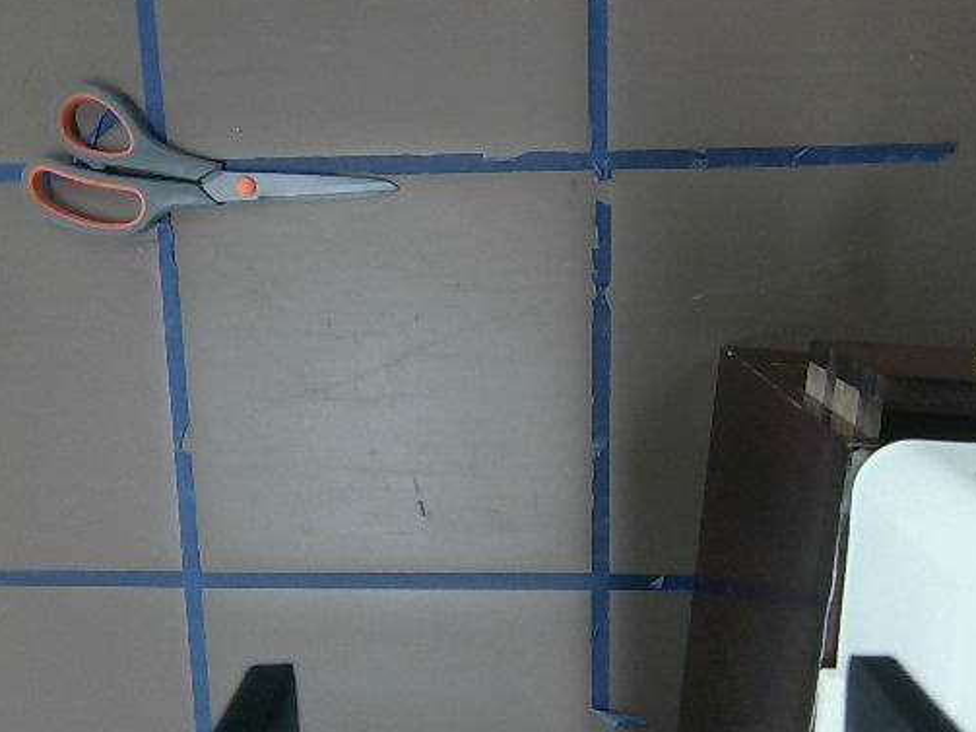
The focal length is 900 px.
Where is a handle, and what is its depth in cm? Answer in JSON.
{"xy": [148, 156], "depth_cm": 48.4}
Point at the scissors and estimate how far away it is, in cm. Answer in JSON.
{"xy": [117, 193], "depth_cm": 49.3}
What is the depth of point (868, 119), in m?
0.467
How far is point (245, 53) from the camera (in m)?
0.478
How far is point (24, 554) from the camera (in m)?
0.537
